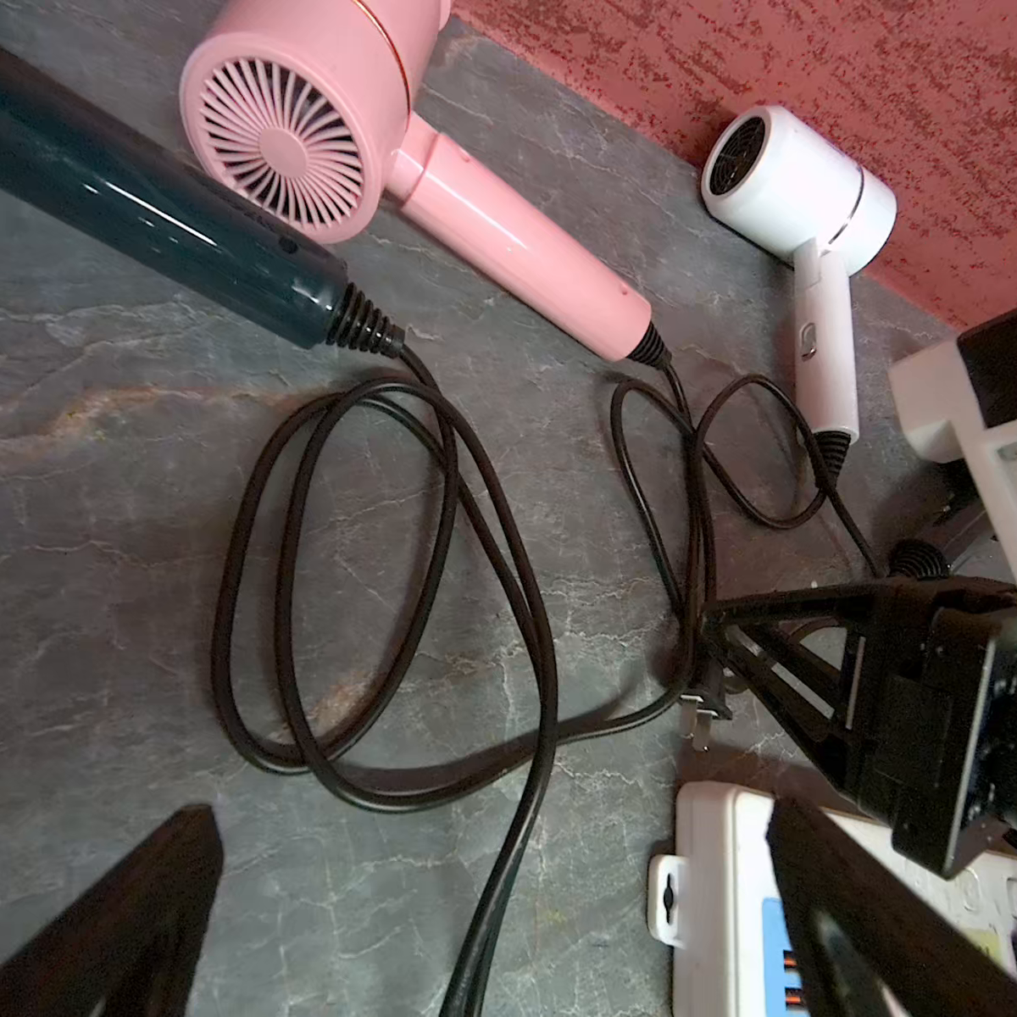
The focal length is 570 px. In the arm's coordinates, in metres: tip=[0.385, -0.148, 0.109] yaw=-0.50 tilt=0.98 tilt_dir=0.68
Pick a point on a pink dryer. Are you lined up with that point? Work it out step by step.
Pink dryer: pixel (302, 131)
Spot straight below the gripper: (340, 802)
Gap right in the picture ≈ -0.046 m
Gap up in the picture ≈ 0.186 m
Picture right, in the arm's axes = (cos(yaw), sin(yaw)) = (cos(-0.50), sin(-0.50)) = (0.878, -0.479)
Picture up, in the arm's axes = (-sin(yaw), cos(yaw)) = (0.479, 0.878)
Move = gap right × picture right + gap up × picture up = -0.046 × (0.878, -0.479) + 0.186 × (0.479, 0.878) = (0.049, 0.185) m
New position = tip + move = (0.385, -0.148) + (0.049, 0.185) = (0.434, 0.037) m
Length of the move = √(0.049² + 0.185²) = 0.191 m
Lined up (within 0.02 m)? 0.191 ≥ 0.02, so no
